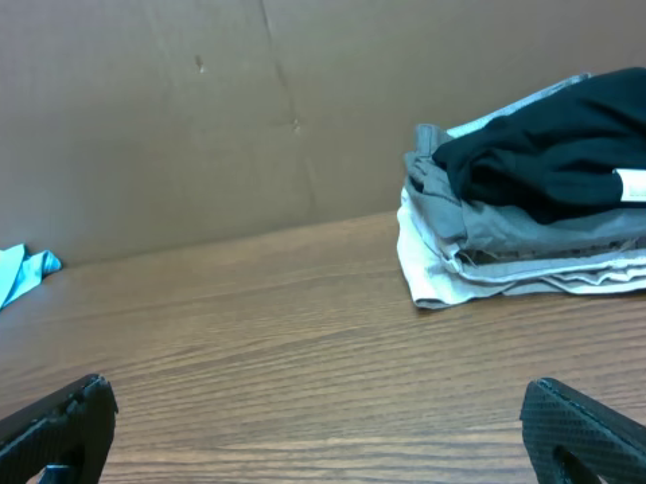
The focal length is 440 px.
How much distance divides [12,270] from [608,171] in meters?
0.800

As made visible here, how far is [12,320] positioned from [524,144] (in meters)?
0.681

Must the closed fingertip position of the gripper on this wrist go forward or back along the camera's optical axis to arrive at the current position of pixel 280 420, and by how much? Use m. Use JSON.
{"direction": "forward", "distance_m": 0.238}

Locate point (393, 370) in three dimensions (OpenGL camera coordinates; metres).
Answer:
(0.057, -0.103, -0.352)

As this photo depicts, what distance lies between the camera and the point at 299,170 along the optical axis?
636 mm

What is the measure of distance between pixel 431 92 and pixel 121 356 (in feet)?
1.612

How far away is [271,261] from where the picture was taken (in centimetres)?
57.5

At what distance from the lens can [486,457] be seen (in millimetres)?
269

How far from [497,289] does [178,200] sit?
47.3cm

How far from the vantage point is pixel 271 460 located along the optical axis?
30.3cm

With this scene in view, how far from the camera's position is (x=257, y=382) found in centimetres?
37.5

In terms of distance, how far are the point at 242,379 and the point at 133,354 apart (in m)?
0.147

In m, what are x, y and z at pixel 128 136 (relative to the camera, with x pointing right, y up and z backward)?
(-0.279, 0.152, -0.620)

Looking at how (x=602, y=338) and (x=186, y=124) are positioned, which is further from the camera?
(x=186, y=124)

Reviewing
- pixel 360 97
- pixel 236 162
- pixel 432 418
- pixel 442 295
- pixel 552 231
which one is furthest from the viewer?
pixel 236 162

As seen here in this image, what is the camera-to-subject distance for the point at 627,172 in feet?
1.197

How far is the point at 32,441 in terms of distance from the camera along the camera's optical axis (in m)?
0.068

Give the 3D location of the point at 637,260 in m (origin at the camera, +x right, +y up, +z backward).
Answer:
(0.265, -0.015, -0.367)

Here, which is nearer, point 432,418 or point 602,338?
point 432,418

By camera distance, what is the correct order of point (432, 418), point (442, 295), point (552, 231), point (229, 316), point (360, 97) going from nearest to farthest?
point (432, 418) < point (552, 231) < point (442, 295) < point (229, 316) < point (360, 97)

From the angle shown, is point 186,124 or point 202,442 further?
point 186,124

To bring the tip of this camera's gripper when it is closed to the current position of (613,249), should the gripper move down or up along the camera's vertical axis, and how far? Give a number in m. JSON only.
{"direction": "up", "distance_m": 0.028}

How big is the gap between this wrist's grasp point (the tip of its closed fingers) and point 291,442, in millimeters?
244

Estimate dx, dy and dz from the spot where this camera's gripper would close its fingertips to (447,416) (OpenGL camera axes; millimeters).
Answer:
(87, -86, -207)

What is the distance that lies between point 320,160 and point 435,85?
0.601 ft

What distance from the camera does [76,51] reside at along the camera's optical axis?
0.570 metres

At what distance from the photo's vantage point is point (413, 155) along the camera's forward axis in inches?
22.40
